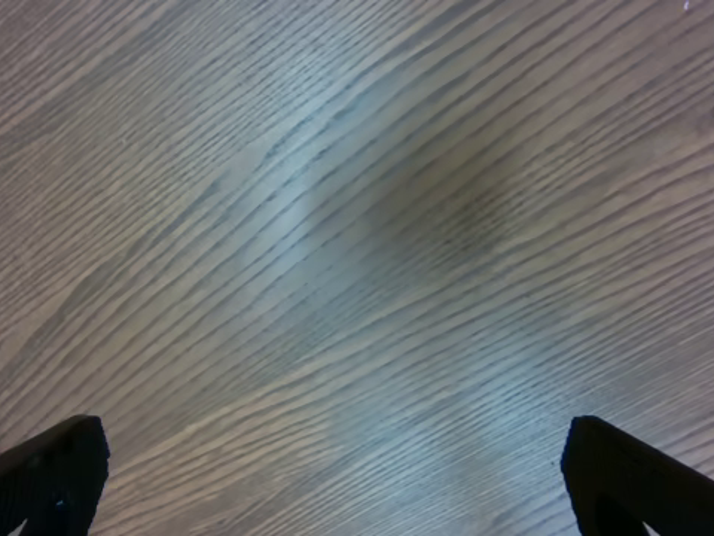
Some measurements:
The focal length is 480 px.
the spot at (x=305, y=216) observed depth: 0.281 metres.
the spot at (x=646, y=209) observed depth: 0.273 metres.
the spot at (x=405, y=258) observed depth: 0.285 metres.
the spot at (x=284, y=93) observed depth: 0.263 metres.
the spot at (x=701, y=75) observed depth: 0.255 metres.
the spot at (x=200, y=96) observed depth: 0.265 metres.
